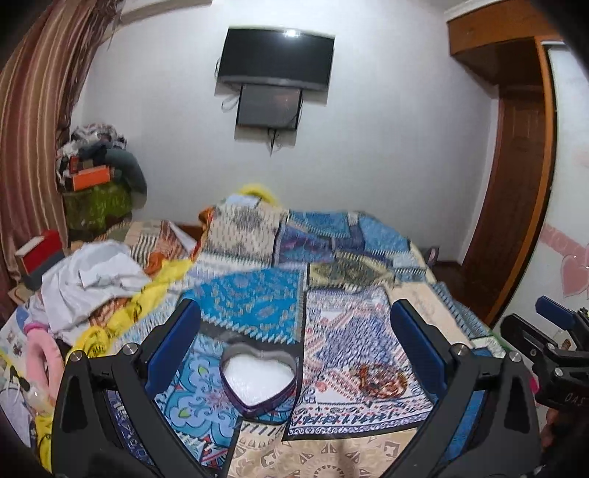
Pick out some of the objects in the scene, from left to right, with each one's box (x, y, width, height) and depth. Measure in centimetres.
black wall-mounted television: [218, 28, 116, 63], 115.1 cm
heart-shaped box: [219, 342, 78, 76], 27.1 cm
white cloth: [225, 194, 35, 13], 84.2 cm
yellow cloth: [238, 183, 41, 23], 157.7 cm

